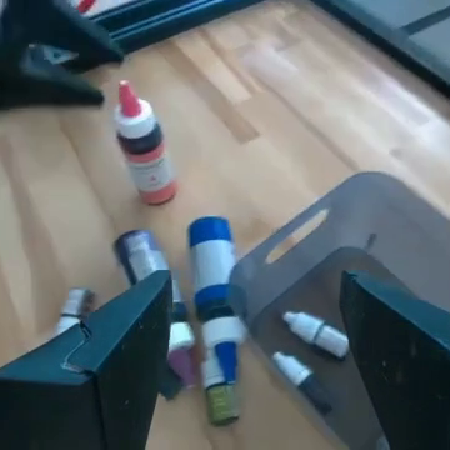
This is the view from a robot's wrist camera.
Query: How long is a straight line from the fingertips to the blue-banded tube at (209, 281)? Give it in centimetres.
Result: Distance is 18.1 cm.
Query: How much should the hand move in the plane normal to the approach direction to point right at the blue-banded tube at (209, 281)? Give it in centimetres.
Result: It's 2.3 cm to the left and 8.3 cm down in the gripper's frame.
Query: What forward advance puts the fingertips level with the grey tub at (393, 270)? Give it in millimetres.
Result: 187 mm from the fingertips.
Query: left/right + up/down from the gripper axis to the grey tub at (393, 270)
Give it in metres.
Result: The alignment correction needed for the grey tub at (393, 270) in gripper coordinates is 0.118 m to the right and 0.089 m down.
